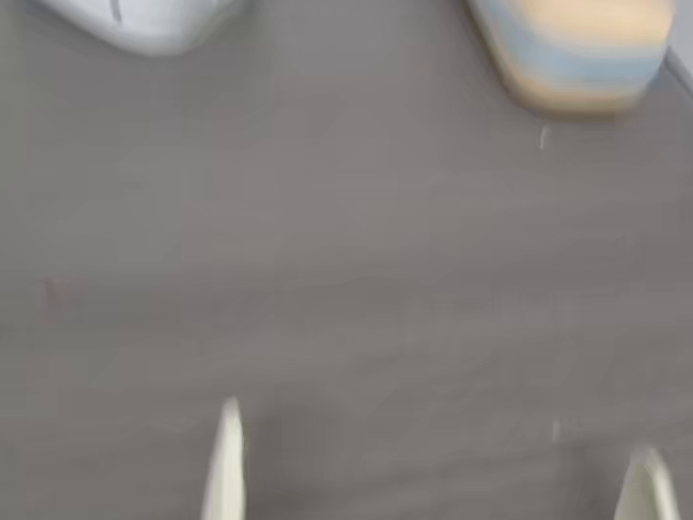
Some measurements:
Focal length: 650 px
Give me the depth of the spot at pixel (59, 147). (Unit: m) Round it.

Approximately 0.23 m.

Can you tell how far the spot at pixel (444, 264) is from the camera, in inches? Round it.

The spot at pixel (444, 264) sits about 9 in away.

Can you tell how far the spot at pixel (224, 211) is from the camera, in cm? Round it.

22 cm from the camera.

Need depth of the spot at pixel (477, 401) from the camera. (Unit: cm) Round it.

Somewhere near 18 cm.

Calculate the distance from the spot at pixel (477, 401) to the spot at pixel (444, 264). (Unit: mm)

51 mm

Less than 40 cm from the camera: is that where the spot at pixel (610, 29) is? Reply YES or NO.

YES

